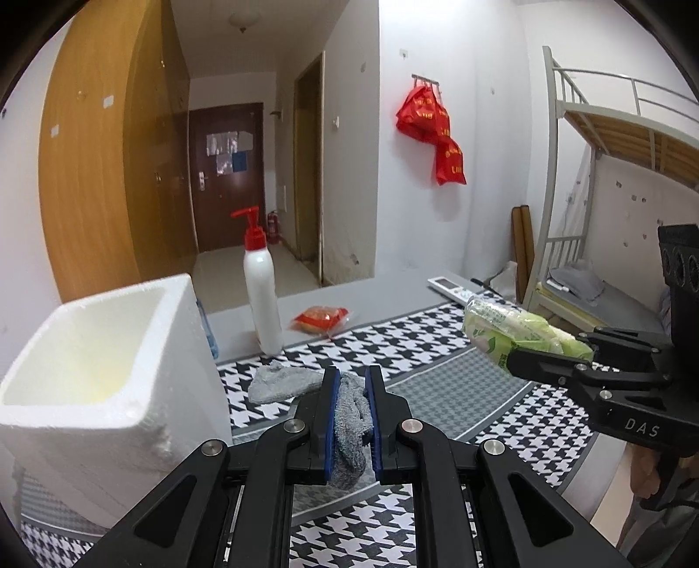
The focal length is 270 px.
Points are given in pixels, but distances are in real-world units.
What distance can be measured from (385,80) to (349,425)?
5.004ft

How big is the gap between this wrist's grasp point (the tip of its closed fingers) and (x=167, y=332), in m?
0.11

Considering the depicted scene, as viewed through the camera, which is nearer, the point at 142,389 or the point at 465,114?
the point at 142,389

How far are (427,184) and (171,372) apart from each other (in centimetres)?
158.1

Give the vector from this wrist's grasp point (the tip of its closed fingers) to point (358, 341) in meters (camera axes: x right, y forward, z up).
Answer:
(0.010, 0.267, -0.022)

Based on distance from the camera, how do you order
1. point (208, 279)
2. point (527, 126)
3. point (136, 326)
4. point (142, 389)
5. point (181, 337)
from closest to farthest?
point (142, 389) < point (181, 337) < point (136, 326) < point (527, 126) < point (208, 279)

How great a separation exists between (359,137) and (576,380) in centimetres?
157.7

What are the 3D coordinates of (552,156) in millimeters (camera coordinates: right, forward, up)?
(981, 890, 719)

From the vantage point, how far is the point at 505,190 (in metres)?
1.73

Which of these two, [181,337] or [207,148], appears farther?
[207,148]

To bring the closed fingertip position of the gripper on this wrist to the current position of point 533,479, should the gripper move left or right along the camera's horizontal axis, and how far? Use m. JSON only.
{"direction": "right", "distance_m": 0.050}

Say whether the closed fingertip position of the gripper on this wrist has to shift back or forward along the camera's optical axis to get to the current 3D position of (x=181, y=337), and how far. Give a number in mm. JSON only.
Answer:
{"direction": "forward", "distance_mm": 28}

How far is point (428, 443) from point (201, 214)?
151.93 inches

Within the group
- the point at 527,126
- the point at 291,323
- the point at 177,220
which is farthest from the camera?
the point at 177,220

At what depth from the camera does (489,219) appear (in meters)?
1.78

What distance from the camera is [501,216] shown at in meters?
1.83

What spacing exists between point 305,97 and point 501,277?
8.096 feet

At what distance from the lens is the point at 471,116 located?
131.7 cm

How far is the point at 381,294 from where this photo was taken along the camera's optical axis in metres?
0.54

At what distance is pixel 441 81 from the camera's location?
1128mm

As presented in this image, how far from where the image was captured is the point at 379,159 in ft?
4.04

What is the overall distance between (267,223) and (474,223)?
2.80 metres

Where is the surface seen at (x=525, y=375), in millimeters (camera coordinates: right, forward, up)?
(104, 132, -42)

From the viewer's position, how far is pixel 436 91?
1147mm

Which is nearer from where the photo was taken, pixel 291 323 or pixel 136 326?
pixel 136 326

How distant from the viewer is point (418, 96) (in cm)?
107.9

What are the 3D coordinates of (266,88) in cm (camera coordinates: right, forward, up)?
(-116.1, 266.2, 294.2)
